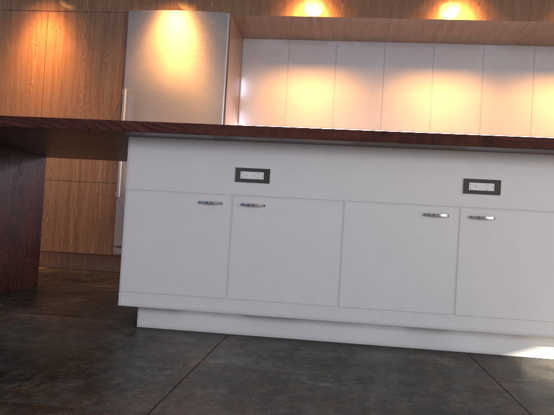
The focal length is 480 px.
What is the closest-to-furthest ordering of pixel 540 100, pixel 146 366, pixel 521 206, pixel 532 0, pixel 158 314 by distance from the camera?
pixel 146 366, pixel 521 206, pixel 158 314, pixel 532 0, pixel 540 100

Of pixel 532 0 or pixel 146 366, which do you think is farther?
pixel 532 0

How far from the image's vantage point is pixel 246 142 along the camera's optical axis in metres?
2.23

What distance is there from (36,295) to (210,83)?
234 cm

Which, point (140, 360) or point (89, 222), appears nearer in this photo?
point (140, 360)

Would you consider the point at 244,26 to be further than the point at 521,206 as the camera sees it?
Yes

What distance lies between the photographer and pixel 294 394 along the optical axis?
1.51m

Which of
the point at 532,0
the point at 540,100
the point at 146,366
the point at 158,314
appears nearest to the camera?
the point at 146,366

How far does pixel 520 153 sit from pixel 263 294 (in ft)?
4.32

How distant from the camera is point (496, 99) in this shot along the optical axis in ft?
15.5

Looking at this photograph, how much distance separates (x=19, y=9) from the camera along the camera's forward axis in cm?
457

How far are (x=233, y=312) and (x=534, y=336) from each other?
137 cm

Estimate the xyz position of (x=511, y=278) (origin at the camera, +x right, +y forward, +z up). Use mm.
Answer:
(947, 2118, -268)

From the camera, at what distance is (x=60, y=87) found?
4528 millimetres

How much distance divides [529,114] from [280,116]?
2464mm

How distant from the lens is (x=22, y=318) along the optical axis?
235 centimetres

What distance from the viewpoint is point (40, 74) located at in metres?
4.55

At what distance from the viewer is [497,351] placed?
85.6 inches

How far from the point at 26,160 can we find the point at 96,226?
54.6 inches

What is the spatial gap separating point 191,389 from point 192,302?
2.50ft

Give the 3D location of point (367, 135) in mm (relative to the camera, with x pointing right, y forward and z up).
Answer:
(302, 2065, 354)

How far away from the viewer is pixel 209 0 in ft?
14.5

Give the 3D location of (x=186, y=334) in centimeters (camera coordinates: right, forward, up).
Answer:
(-51, 221, -54)
